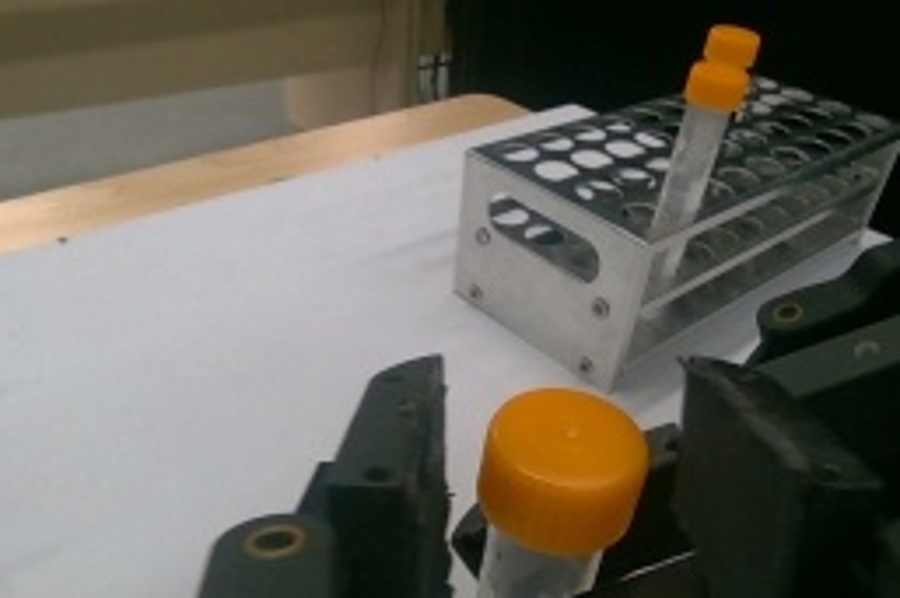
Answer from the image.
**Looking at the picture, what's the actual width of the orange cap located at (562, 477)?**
approx. 1.8 centimetres

